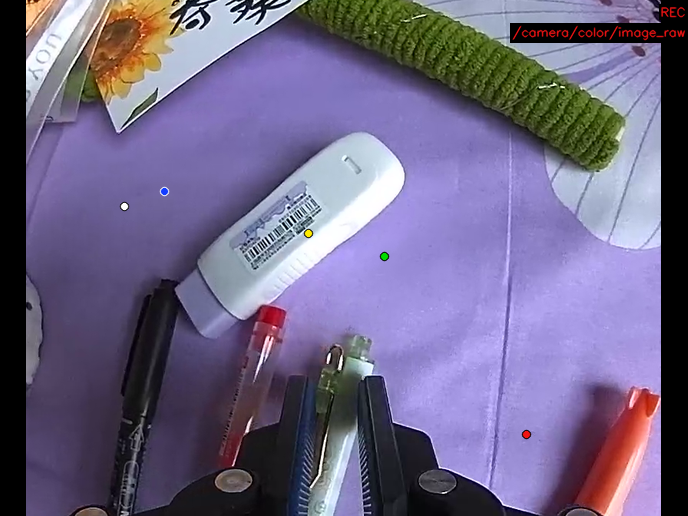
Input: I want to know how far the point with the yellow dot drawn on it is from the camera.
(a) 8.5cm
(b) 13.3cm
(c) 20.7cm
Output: b
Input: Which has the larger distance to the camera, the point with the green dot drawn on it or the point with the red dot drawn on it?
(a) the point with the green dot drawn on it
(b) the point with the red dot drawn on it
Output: a
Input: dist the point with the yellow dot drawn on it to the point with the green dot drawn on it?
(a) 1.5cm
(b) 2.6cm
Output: b
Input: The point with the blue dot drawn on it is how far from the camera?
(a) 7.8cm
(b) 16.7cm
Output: b
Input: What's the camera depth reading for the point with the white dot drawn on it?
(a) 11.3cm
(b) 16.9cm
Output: b
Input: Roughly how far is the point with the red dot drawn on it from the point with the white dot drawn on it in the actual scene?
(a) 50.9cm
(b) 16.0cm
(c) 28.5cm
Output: b
